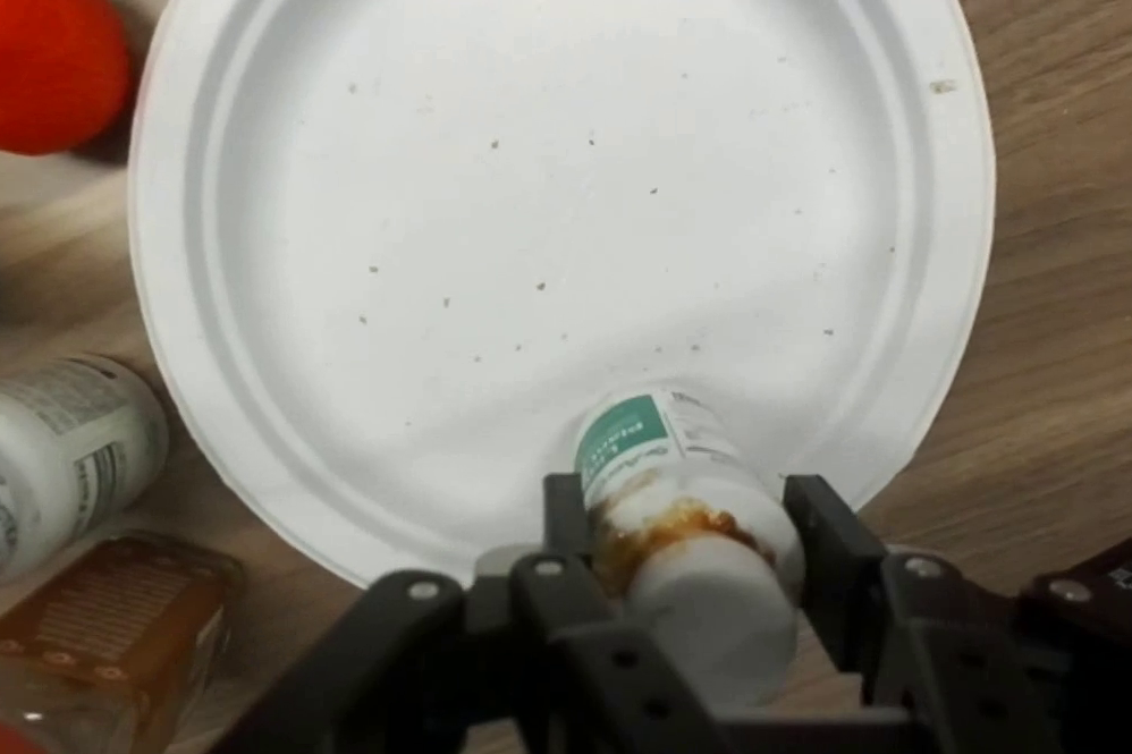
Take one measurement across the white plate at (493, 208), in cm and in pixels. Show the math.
True size ≈ 21.8 cm
Opposite edges: (140, 292), (979, 292)
Size in the image = 979 − 140 = 839 px
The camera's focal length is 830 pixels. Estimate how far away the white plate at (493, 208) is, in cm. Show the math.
Depth = focal length × true size ÷ size in the image = 830 × 21.8 ÷ 839 = 21.6 cm
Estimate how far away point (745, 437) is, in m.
0.241
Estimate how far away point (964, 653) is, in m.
0.098
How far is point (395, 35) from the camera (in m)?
0.213
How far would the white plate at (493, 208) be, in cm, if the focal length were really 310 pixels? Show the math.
Depth = focal length × true size ÷ size in the image = 310 × 21.8 ÷ 839 = 8.1 cm
